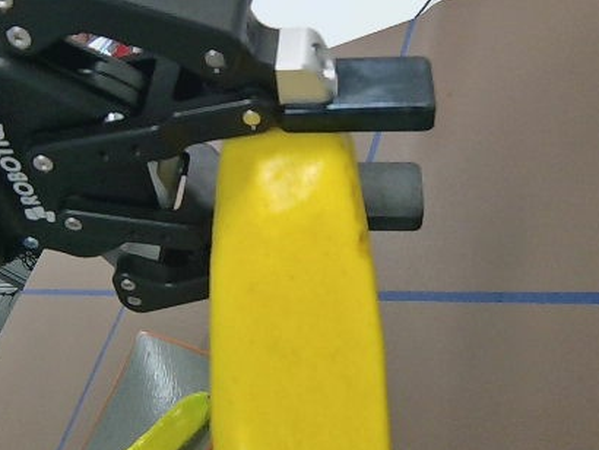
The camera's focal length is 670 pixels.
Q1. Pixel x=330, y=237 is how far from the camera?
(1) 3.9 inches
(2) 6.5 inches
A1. (2)

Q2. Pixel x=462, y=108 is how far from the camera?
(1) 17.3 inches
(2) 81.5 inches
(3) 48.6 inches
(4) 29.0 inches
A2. (4)

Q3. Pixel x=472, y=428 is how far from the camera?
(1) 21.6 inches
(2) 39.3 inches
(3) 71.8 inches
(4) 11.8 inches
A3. (1)

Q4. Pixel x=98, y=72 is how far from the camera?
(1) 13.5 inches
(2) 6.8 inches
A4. (2)

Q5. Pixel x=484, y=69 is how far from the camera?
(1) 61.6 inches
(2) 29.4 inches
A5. (2)

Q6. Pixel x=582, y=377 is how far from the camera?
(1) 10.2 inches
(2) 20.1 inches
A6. (2)

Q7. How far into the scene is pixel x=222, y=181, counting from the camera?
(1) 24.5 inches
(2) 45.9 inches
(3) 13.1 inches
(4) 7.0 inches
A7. (4)

